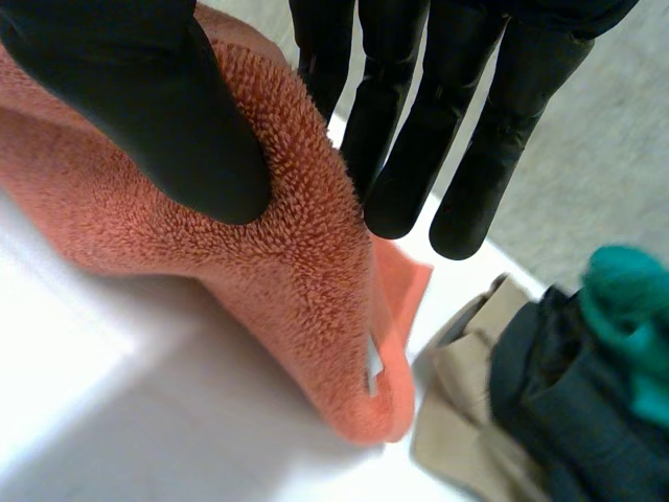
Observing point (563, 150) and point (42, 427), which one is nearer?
point (42, 427)

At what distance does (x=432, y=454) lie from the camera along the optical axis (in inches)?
9.14

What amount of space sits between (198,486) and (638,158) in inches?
22.78

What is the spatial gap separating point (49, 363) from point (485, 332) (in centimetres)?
22.4

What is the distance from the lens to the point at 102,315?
0.191 m

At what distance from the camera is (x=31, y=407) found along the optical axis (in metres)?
0.152

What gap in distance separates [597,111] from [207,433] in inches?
21.21

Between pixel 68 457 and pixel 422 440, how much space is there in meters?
0.176

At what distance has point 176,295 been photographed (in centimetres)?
21.6

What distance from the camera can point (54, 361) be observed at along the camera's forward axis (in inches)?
6.57

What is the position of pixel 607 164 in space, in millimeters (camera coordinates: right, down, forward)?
(347, -104, 511)

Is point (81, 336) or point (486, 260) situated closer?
point (81, 336)

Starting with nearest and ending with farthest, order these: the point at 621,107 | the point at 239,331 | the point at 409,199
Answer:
the point at 409,199 < the point at 239,331 < the point at 621,107

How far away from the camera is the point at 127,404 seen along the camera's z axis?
170 millimetres

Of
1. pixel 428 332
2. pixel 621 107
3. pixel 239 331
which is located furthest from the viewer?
pixel 621 107

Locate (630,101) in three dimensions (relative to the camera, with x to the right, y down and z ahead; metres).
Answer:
(0.346, -0.168, 0.470)

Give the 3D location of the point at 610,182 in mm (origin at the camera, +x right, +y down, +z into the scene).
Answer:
(357, -83, 520)

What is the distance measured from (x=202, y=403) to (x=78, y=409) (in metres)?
0.049

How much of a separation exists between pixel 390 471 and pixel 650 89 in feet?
1.650

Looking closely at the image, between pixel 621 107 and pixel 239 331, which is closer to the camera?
pixel 239 331

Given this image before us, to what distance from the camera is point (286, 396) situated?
0.212 m

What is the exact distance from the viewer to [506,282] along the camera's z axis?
1.051ft

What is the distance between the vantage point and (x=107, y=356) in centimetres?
18.0
